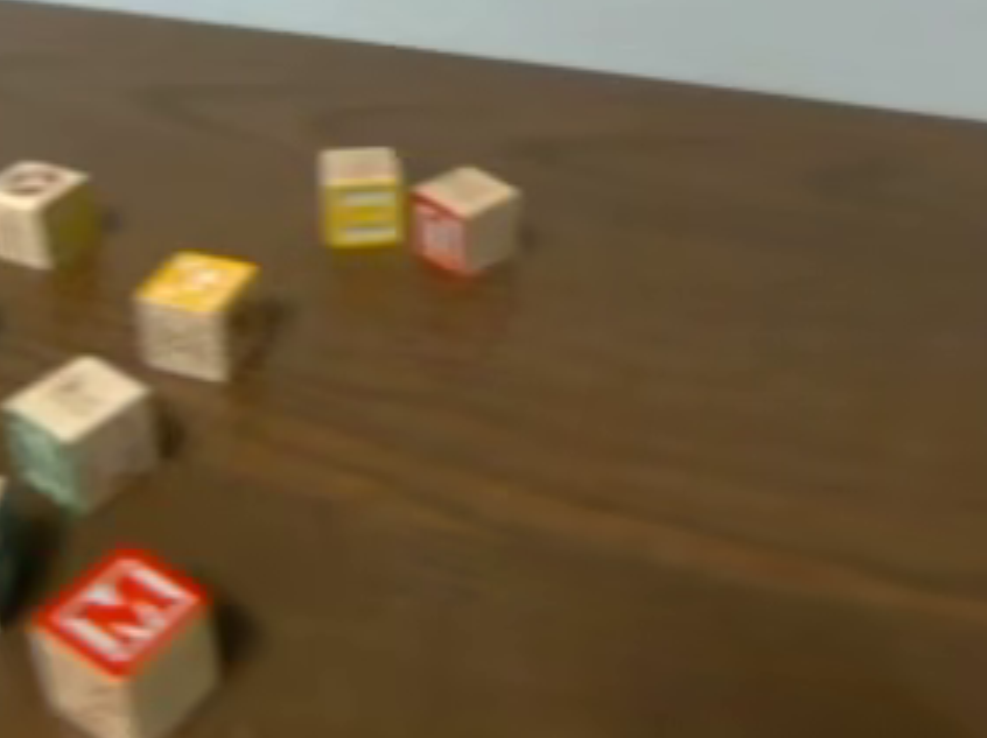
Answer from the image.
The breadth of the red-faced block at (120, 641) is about 2 inches.
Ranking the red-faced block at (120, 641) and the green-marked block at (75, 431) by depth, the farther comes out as the green-marked block.
